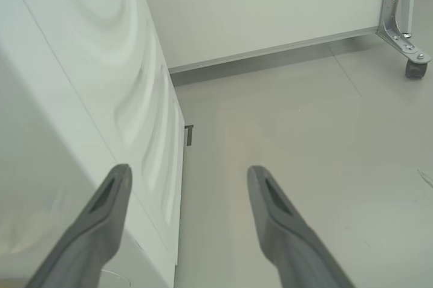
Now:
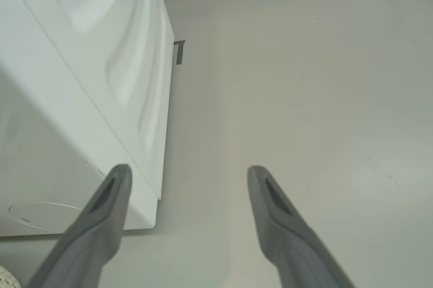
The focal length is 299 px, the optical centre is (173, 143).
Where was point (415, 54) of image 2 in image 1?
[383, 140]
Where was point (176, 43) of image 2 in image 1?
[186, 127]
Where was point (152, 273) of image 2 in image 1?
out of view
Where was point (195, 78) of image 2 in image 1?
[203, 158]
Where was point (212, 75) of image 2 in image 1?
[217, 155]
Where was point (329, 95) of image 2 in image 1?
[315, 175]
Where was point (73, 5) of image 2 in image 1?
[124, 125]
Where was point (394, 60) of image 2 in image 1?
[366, 145]
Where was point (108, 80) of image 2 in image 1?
[143, 172]
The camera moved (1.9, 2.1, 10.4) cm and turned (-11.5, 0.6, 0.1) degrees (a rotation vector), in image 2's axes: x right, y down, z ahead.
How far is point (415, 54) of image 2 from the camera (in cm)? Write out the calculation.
Same point in image 1: (383, 140)
Lens distortion: too large to triangulate
Depth ≈ 46.3 cm
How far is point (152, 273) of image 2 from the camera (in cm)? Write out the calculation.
Same point in image 1: out of view, so can't triangulate
Depth ≈ 36.1 cm
